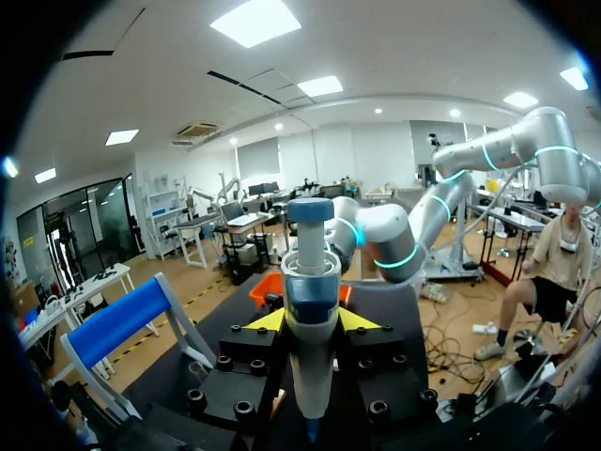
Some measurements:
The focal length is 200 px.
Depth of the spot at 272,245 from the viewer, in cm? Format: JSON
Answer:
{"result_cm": 327.9}
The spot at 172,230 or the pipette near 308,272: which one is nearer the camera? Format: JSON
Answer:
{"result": "pipette near 308,272"}
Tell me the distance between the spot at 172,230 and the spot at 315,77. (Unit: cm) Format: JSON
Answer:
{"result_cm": 401.2}
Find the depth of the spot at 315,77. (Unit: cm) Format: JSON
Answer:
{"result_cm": 216.6}
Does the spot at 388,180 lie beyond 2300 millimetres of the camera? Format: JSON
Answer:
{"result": true}
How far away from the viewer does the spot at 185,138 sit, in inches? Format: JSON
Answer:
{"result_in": 140.6}
